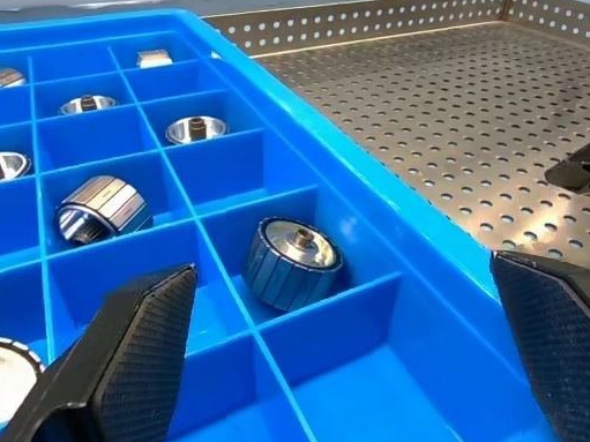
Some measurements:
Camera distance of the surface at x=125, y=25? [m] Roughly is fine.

0.31

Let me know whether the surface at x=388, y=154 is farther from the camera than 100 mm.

Yes

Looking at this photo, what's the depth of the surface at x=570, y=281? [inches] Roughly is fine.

3

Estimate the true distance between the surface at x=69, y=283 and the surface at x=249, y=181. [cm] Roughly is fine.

11

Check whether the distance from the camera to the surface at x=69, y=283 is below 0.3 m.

Yes

